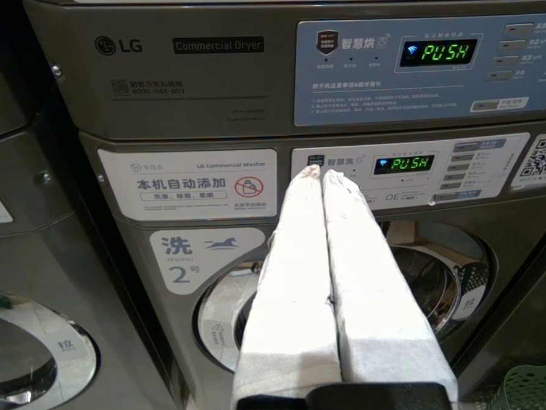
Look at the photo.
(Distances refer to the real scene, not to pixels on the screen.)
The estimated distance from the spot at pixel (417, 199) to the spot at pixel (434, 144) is 8.8cm.
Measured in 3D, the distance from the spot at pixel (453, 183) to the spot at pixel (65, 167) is 48.3cm.
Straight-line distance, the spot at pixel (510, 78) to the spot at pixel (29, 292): 68.6cm.
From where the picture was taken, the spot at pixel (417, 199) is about 51.8cm away.
